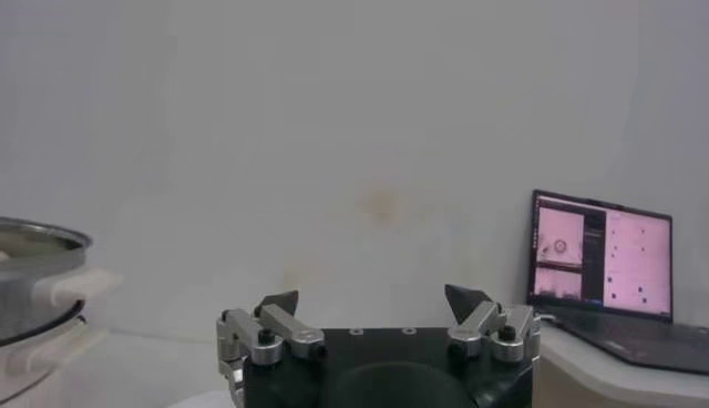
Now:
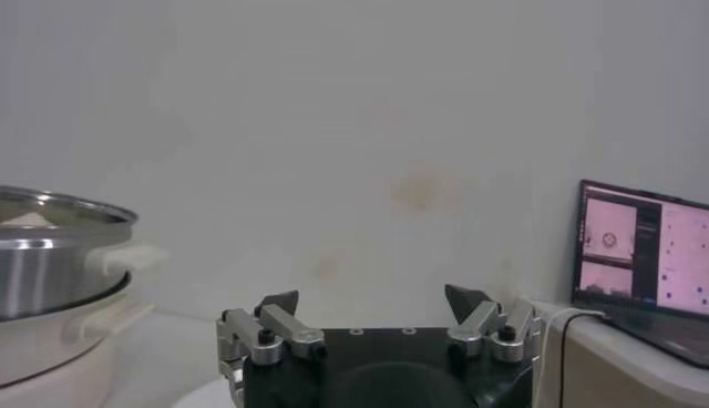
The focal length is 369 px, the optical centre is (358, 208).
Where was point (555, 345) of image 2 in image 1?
hidden
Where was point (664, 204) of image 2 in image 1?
[608, 211]
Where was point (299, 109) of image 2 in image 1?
[261, 124]
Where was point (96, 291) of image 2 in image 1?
[45, 321]
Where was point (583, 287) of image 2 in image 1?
[537, 292]
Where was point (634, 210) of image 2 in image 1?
[581, 217]
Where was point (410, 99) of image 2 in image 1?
[370, 114]
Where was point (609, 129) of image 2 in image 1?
[558, 141]
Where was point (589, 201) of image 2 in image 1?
[541, 210]
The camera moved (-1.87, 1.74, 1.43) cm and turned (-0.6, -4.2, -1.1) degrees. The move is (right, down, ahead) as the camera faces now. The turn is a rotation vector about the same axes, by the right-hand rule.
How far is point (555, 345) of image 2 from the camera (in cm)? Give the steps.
Match in image 1: hidden, so can't triangulate
Estimated depth ≈ 54.9 cm
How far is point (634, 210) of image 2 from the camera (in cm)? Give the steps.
Match in image 1: (581, 217)
Lens distortion: small
With the camera's turn undone = (581, 217) rotated by (0.6, 4.2, 1.1) degrees = (619, 218)
Parallax in x = 619 - 634 = -15 px
Pixels from centre = 619 - 358 = 261 px
Depth = (focal length · move right - pixels from centre · move ahead) / parallax = (369 · (-1.87) - 261 · 1.43) / (-15) = (-690.03 - 373.23) / (-15) = -1063.26 / (-15) = 70.9 cm
